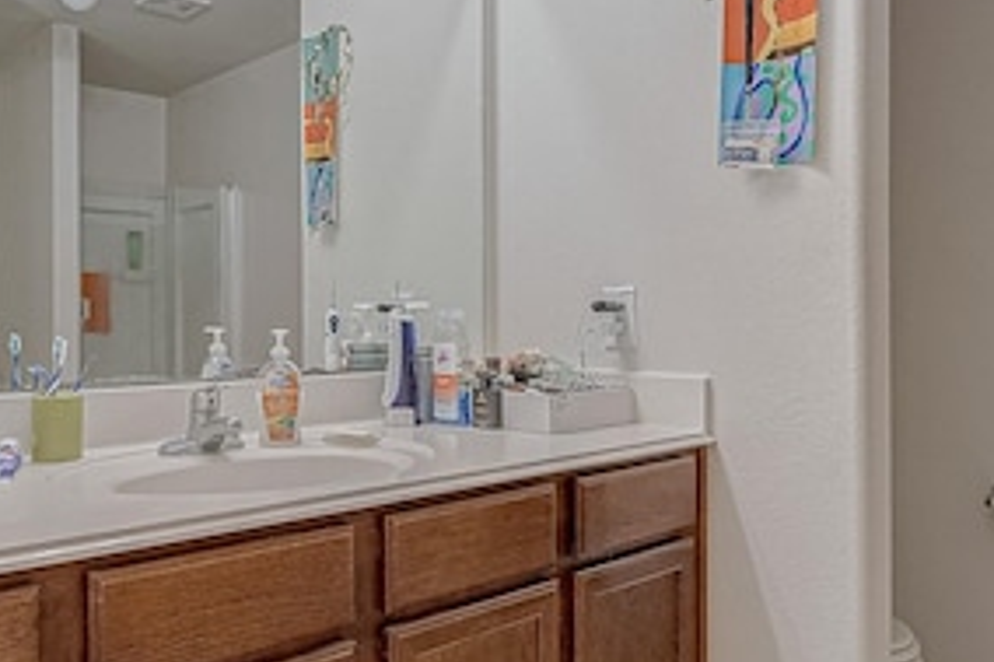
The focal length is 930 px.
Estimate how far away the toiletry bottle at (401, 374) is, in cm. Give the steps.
Edges: (400, 308), (399, 424)
Physical size ≈ 24.1 cm
Apparent size = sqrt((400 - 399)^2 + (424 - 308)^2) = 116 px
Distance from the camera = focal length * physical size / apparent size = 930 * 24.1 / 116 = 193.2 cm
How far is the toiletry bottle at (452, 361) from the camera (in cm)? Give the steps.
Edges: (450, 310), (450, 424)
Physical size ≈ 23.5 cm
Apparent size = 424 - 310 = 114 px
Distance from the camera = focal length * physical size / apparent size = 930 * 23.5 / 114 = 191.7 cm
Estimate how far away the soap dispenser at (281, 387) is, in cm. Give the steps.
Edges: (281, 328), (281, 445)
Physical size ≈ 21.8 cm
Apparent size = 445 - 328 = 117 px
Distance from the camera = focal length * physical size / apparent size = 930 * 21.8 / 117 = 173.3 cm
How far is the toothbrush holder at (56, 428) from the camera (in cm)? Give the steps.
Edges: (56, 392), (56, 463)
Physical size ≈ 11.4 cm
Apparent size = 463 - 392 = 71 px
Distance from the camera = focal length * physical size / apparent size = 930 * 11.4 / 71 = 149.3 cm
